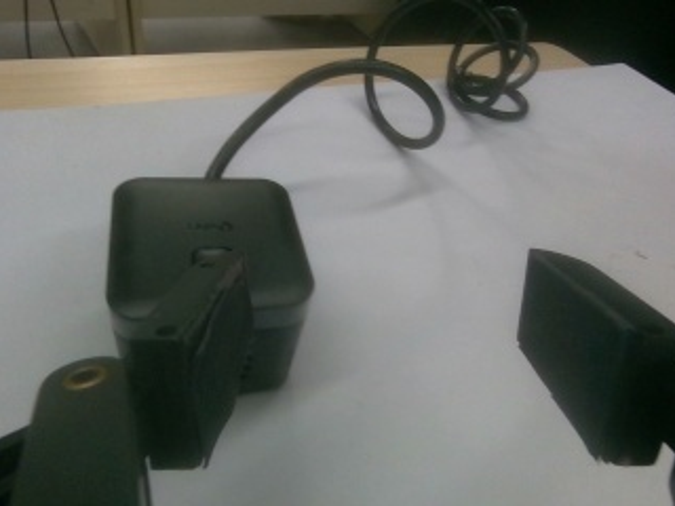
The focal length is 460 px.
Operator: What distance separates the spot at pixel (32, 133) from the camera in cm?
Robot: 24.4 cm.
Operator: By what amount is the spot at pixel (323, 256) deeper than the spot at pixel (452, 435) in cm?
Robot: 5.0 cm.
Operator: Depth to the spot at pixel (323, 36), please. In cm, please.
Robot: 186.4 cm.
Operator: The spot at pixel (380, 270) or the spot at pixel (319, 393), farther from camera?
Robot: The spot at pixel (380, 270).
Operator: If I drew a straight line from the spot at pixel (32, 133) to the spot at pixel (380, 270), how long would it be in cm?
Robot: 20.0 cm.
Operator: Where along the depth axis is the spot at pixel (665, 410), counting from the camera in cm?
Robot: 6.7 cm.
